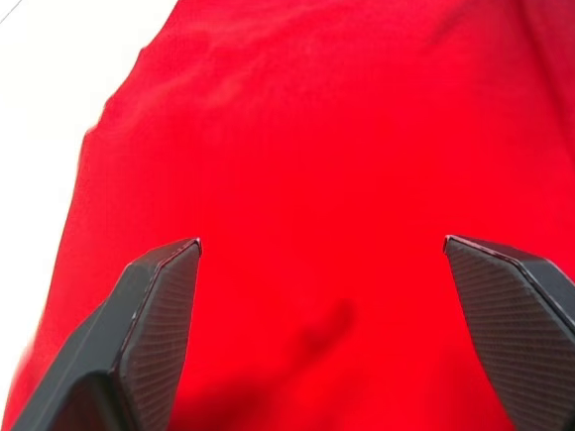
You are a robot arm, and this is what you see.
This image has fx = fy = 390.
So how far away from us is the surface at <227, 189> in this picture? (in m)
About 0.178 m.

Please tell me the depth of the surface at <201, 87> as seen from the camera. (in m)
The surface at <201, 87> sits about 0.224 m away.

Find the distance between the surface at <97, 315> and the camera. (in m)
Roughly 0.063 m from the viewpoint.

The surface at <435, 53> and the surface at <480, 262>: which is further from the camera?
The surface at <435, 53> is the farther one.

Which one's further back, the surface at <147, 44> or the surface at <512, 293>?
The surface at <147, 44>, by depth.

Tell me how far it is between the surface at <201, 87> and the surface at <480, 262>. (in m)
It's about 0.186 m.

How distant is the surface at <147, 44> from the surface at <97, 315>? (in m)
Just about 0.259 m.

